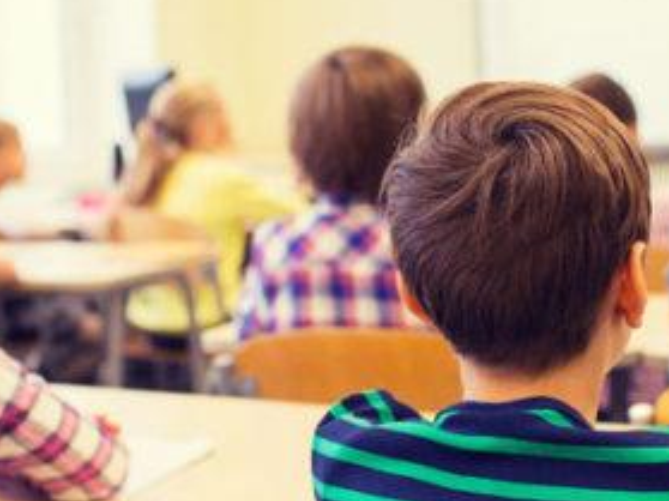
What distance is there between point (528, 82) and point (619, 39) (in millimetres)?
5592

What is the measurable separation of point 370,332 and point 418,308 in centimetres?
108

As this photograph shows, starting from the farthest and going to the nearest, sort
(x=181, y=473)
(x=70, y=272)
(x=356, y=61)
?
(x=70, y=272), (x=356, y=61), (x=181, y=473)

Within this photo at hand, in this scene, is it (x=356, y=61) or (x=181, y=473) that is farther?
(x=356, y=61)

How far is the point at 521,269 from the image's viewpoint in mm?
1171

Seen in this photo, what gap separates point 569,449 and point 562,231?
0.50 feet

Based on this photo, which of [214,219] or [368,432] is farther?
[214,219]

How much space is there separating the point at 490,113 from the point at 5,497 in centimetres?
94

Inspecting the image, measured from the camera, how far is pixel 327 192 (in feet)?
9.31

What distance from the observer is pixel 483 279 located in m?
1.18

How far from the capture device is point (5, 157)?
5057mm

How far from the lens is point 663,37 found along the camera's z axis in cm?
661

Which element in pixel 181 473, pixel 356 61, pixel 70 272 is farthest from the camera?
pixel 70 272

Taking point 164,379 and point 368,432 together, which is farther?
point 164,379

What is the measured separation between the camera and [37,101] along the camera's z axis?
660 cm

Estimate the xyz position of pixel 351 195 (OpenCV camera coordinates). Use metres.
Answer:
(0.03, -0.09, 2.83)

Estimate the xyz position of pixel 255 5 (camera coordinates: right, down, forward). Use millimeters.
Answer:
(-351, -1087, 7328)

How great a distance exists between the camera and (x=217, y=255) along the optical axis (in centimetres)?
456

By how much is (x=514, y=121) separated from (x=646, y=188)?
0.12 metres

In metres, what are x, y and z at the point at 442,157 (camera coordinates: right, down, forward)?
(0.08, -0.07, 1.19)

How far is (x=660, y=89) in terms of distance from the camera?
6.64 meters

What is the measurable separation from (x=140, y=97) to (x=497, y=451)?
4670mm

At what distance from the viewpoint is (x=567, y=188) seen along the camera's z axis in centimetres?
116
